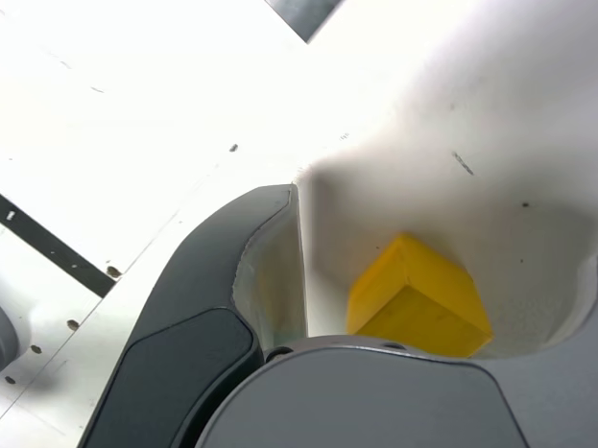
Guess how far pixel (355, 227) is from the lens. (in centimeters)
17.1 centimetres
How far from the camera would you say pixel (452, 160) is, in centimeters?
14.9 centimetres
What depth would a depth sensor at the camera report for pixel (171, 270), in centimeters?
8.7 centimetres
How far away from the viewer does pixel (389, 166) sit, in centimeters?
15.5 centimetres
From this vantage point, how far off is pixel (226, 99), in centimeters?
15.5 centimetres
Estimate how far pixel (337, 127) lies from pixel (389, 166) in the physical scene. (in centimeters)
2.7 centimetres
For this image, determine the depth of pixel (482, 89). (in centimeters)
13.6 centimetres
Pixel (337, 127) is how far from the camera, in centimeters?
15.2 centimetres
